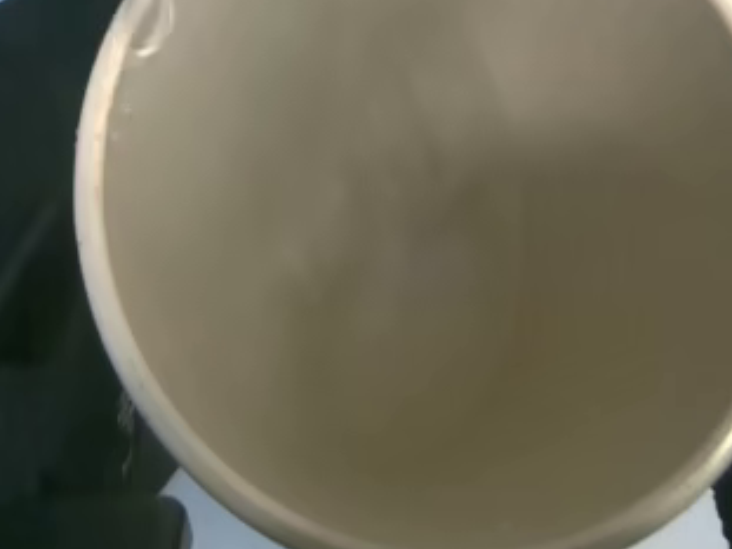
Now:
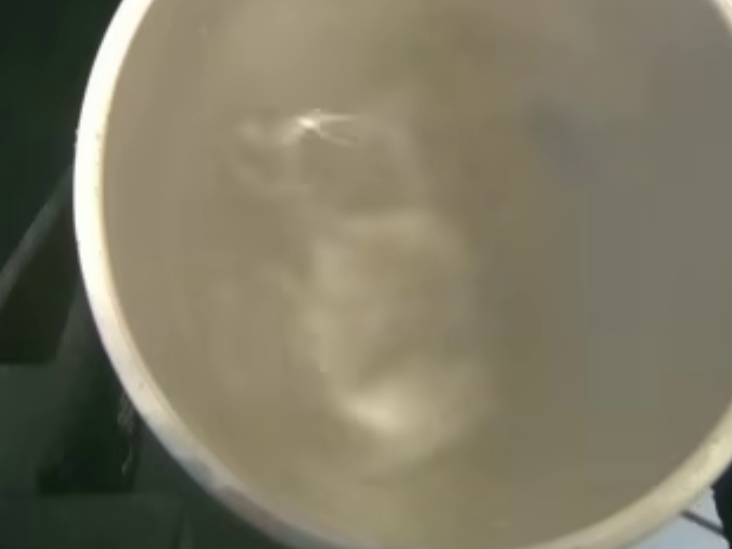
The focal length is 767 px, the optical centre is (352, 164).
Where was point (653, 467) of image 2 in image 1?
on the gripper
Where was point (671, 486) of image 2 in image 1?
on the gripper
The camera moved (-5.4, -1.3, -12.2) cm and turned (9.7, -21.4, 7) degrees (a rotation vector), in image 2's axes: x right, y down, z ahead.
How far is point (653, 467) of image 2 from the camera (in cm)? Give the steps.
Match in image 1: it moves with the camera, so can't triangulate
Depth by eye: about 7.3 cm
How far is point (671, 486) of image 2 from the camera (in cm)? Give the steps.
Match in image 1: it moves with the camera, so can't triangulate
Depth by eye: about 6.7 cm
